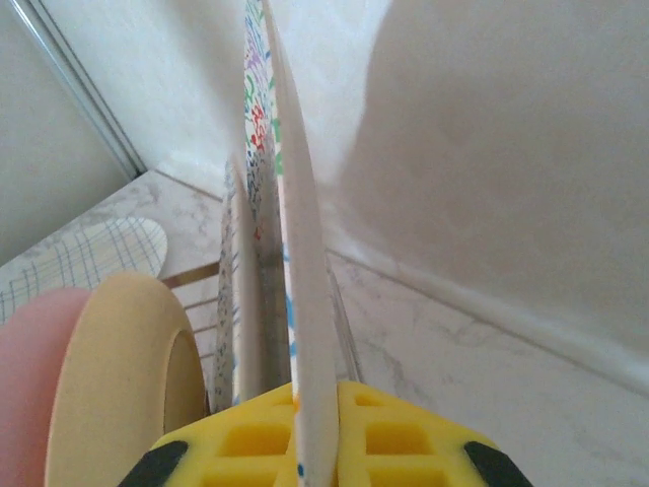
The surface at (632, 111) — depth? Approx. 174 millimetres.
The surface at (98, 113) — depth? Approx. 711 millimetres.
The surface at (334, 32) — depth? Approx. 255 millimetres.
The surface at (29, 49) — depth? Approx. 632 millimetres.
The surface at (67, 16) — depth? Approx. 553 millimetres.
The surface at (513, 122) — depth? Approx. 214 millimetres.
